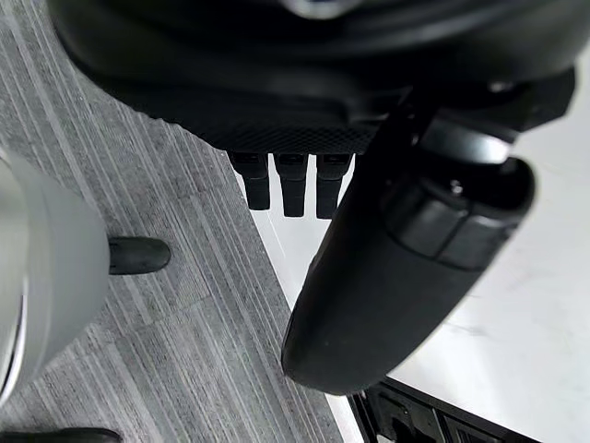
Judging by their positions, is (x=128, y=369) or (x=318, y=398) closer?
(x=128, y=369)

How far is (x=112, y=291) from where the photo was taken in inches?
19.52

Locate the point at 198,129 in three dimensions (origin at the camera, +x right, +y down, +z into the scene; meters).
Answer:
(-0.028, -0.026, 0.068)

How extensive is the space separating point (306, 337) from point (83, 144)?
0.625 meters

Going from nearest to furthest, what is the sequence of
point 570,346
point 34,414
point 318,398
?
point 570,346
point 34,414
point 318,398

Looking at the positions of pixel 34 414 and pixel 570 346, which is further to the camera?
pixel 34 414

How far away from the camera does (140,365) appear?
19.88 inches

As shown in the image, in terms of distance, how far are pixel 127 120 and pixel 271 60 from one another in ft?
2.074

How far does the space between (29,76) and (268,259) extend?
1.816 ft

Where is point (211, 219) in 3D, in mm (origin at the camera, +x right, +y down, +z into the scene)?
(-212, -32, 590)

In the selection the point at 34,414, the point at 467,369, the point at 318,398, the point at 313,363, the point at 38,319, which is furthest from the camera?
the point at 318,398

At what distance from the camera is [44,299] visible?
156mm

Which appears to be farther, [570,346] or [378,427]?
[378,427]

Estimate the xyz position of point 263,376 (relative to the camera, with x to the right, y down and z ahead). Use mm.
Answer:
(-103, 317, 607)

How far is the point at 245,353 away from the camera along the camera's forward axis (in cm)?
59.4

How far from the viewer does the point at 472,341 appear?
26.9 centimetres

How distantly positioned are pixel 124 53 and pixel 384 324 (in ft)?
0.218

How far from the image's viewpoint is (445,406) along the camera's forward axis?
13.20 inches

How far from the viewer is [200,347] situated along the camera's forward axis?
0.554 metres

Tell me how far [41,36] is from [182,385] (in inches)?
27.66

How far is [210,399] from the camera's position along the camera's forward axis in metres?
0.552

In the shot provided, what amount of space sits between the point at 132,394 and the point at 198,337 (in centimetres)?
14.3

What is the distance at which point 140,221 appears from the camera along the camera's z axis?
527 mm
